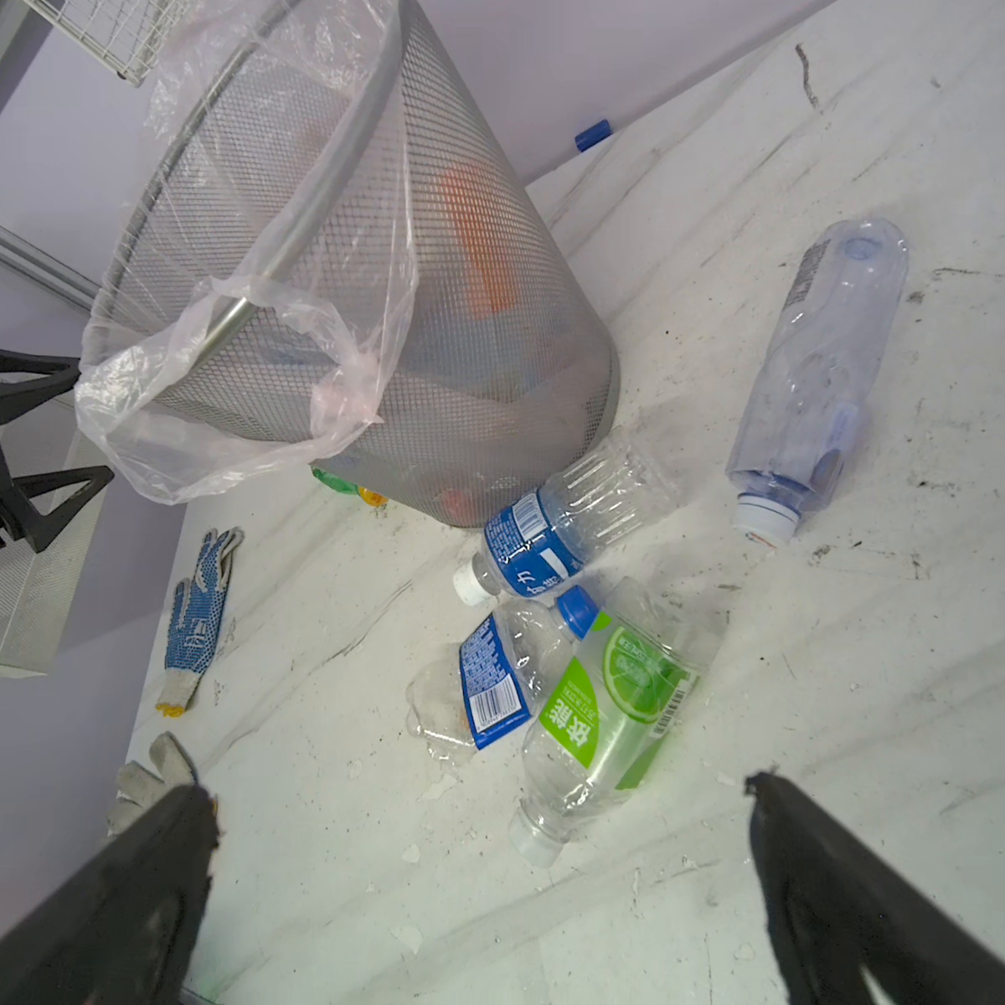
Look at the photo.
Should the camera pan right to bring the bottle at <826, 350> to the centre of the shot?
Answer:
yes
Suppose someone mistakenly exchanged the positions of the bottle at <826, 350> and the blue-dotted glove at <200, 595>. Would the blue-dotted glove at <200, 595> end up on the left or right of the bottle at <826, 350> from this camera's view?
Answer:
right
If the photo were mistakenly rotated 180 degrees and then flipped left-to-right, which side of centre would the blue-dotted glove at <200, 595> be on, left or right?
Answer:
left
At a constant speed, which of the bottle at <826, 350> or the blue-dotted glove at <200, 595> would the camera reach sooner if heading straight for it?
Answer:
the bottle
